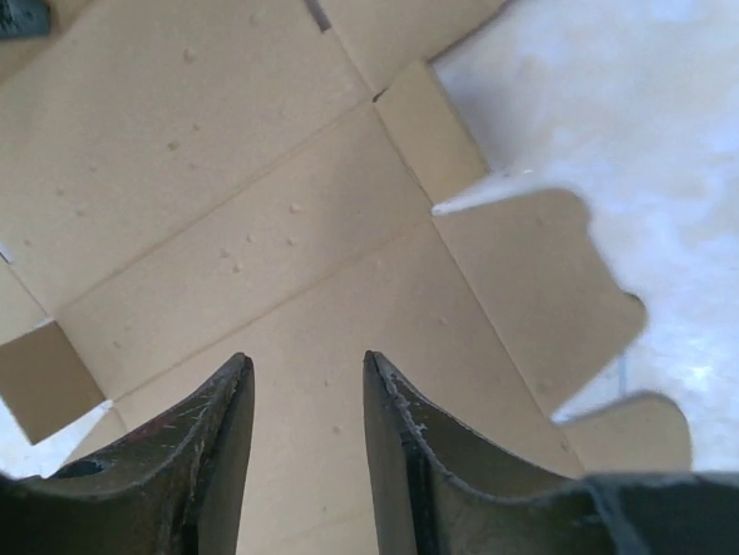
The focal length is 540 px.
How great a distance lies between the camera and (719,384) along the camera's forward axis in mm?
187

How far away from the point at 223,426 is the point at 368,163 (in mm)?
148

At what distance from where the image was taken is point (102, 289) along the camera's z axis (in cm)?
25.1

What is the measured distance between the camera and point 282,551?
0.810 ft

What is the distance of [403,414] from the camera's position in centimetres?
9.8

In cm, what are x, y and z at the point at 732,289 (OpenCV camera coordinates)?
(11.7, 0.4, 18.5)

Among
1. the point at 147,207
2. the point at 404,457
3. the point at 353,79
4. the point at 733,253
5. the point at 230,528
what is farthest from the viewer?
the point at 147,207

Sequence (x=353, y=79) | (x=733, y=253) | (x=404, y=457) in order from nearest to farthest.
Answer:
(x=404, y=457), (x=733, y=253), (x=353, y=79)

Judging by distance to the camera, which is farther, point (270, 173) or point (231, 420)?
point (270, 173)

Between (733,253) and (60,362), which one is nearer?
(733,253)

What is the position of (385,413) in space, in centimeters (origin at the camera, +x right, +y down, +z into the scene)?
(0.3, 2.6, 10.3)

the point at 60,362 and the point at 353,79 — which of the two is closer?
the point at 353,79

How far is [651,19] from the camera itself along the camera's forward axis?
0.618 ft

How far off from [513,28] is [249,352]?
170mm

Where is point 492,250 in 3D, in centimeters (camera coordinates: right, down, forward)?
(4.6, -1.0, 21.0)

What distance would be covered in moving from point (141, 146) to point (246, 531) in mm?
184

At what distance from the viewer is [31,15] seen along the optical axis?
0.640 feet

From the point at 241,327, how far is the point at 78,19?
14.6 centimetres

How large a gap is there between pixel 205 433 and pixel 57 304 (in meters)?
0.211

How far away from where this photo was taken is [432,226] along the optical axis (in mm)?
217

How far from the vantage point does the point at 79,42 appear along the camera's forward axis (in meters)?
0.217

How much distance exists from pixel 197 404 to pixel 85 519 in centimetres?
5.9

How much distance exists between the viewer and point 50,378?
247mm
